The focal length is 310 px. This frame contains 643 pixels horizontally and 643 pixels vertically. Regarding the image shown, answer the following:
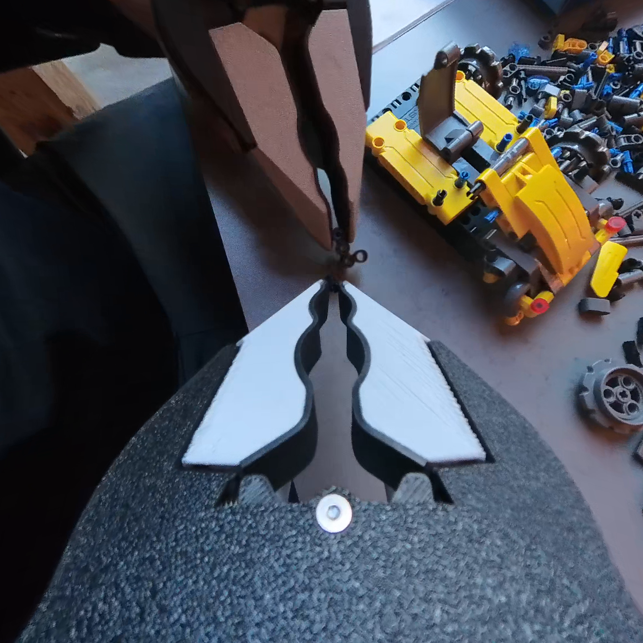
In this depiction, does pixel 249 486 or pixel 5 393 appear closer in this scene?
pixel 249 486

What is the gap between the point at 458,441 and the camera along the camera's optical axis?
0.219 ft

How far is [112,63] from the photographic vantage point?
103.9cm

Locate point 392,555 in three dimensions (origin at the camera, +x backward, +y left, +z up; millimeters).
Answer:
(-47, -11, -35)

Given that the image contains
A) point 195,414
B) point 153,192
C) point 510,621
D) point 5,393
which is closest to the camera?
point 510,621

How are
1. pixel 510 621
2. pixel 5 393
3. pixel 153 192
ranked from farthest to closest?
pixel 153 192 → pixel 5 393 → pixel 510 621

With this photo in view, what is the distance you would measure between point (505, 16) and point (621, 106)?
0.113 meters

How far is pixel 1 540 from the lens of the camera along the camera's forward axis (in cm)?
16.4

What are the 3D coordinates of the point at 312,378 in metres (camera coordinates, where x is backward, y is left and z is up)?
(-0.176, 0.005, -0.032)

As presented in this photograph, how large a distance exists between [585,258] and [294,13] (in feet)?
0.621

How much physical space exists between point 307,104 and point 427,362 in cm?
14.1

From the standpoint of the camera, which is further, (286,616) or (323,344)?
(323,344)

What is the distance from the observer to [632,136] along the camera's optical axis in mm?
195

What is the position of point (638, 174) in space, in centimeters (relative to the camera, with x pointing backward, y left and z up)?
(-19.3, -21.3, 9.8)

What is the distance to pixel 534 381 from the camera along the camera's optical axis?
17.2 centimetres

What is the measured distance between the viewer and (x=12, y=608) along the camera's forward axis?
0.594 ft

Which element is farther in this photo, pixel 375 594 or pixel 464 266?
pixel 464 266

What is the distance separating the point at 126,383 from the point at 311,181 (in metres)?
0.189

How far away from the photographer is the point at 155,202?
28.9 cm

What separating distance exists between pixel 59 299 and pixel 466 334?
0.252 meters

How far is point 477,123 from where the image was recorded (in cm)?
15.8

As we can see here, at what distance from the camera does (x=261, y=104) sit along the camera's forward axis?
130 mm

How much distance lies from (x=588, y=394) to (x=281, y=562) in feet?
0.619
